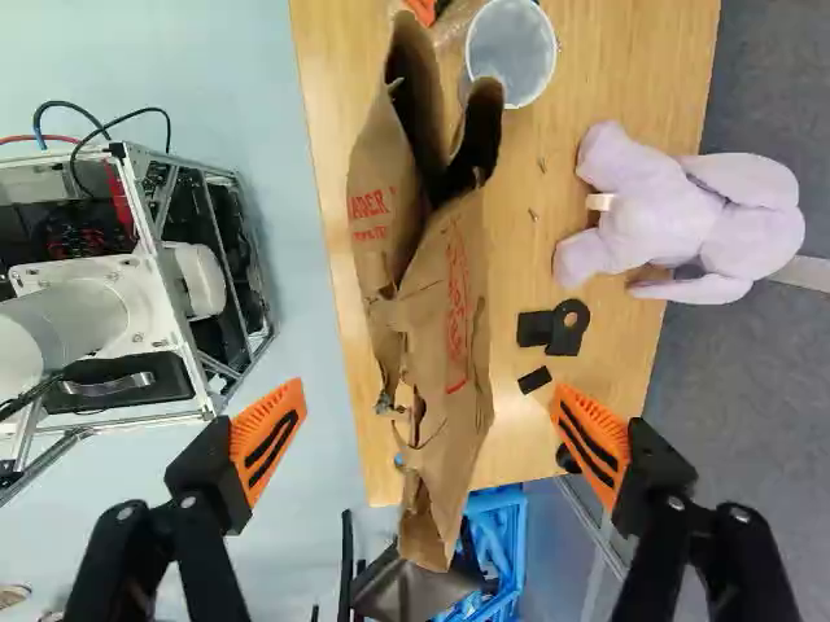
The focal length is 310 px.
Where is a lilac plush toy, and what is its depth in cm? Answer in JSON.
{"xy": [700, 223], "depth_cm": 39.5}
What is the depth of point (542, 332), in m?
0.54
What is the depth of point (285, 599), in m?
1.65
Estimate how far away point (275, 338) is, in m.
1.17
